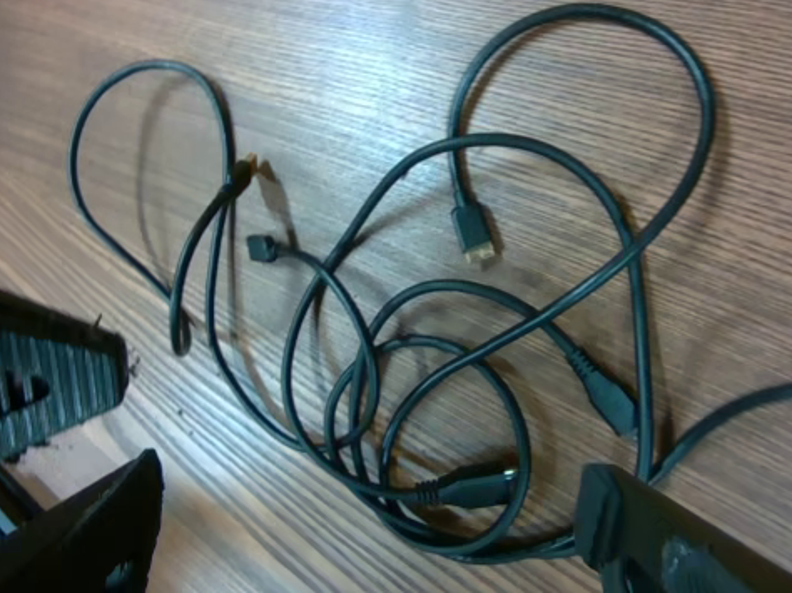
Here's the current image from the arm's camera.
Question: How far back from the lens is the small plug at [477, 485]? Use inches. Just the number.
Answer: 9.2

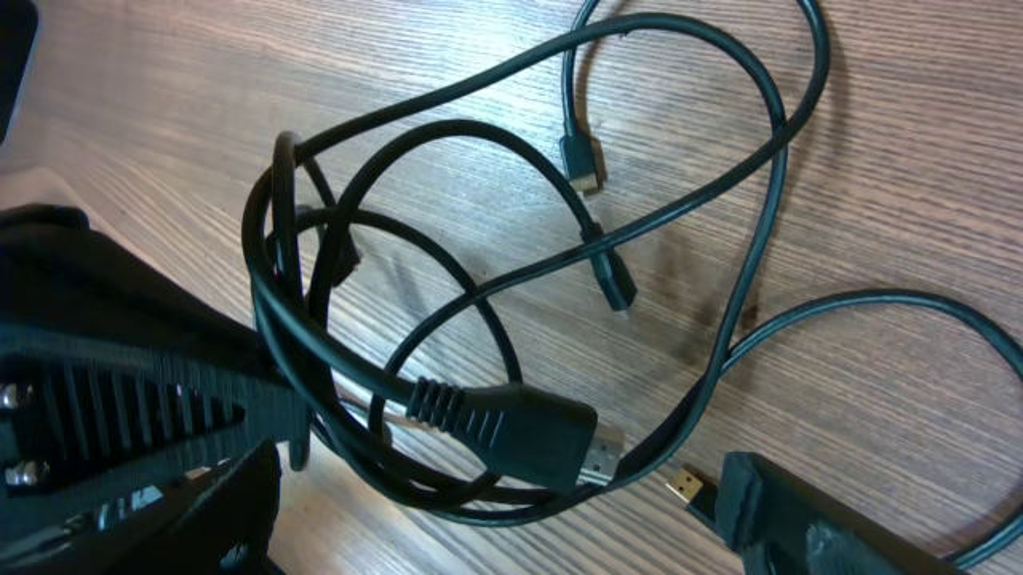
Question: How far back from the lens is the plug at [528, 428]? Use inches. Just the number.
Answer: 4.7

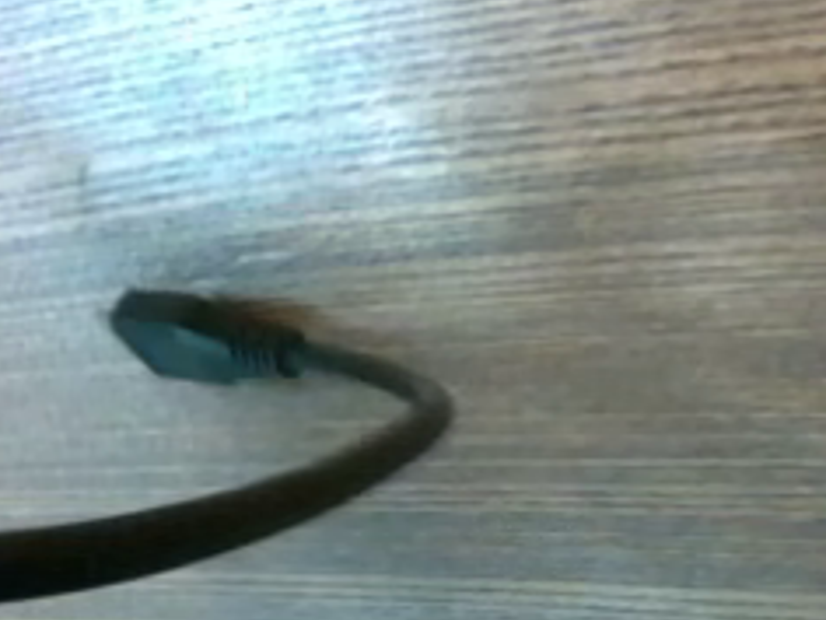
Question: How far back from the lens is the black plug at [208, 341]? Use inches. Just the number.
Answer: 9.3

